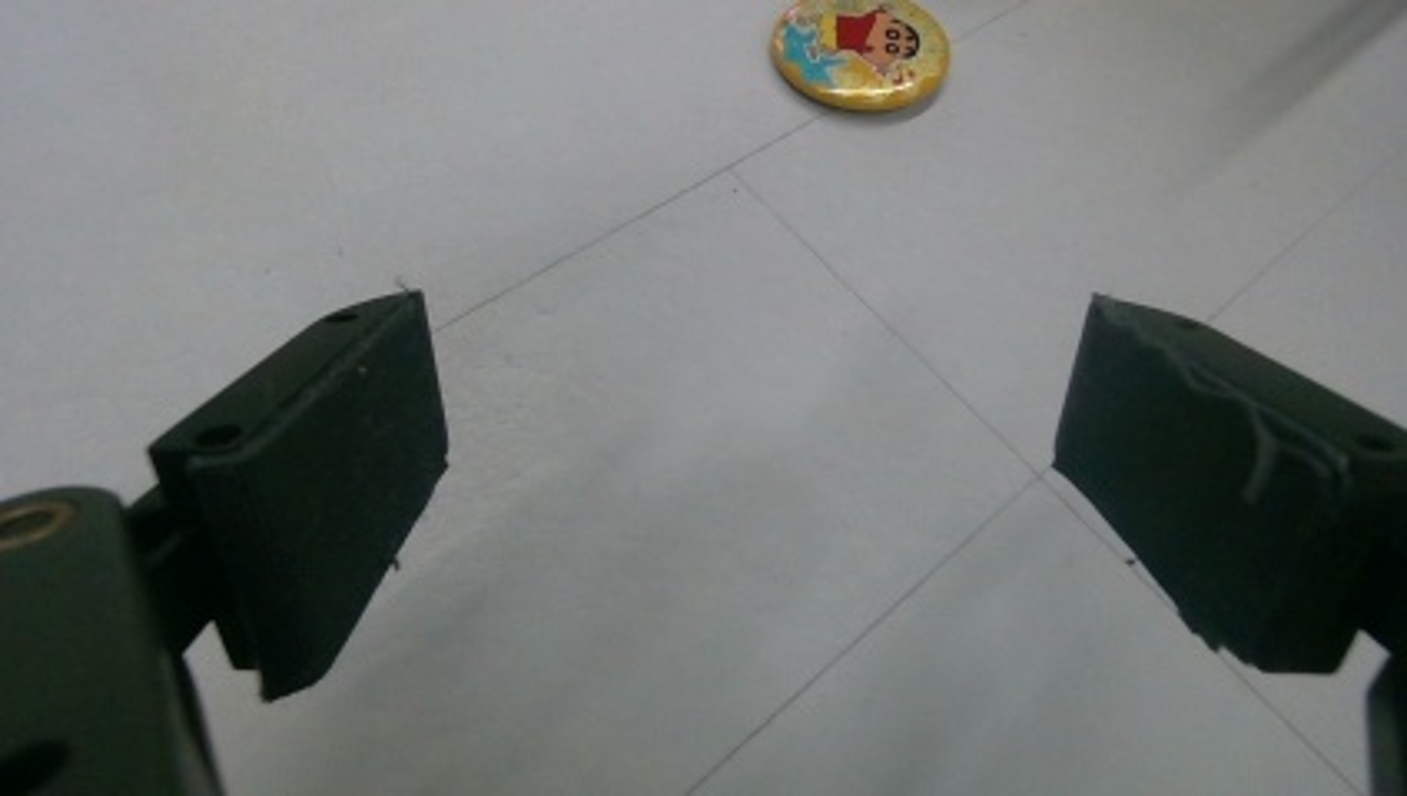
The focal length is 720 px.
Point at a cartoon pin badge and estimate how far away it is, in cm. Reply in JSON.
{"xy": [857, 48], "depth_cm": 17.5}
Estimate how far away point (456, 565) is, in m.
0.122
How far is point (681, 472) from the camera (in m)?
0.131
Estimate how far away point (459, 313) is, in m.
0.143
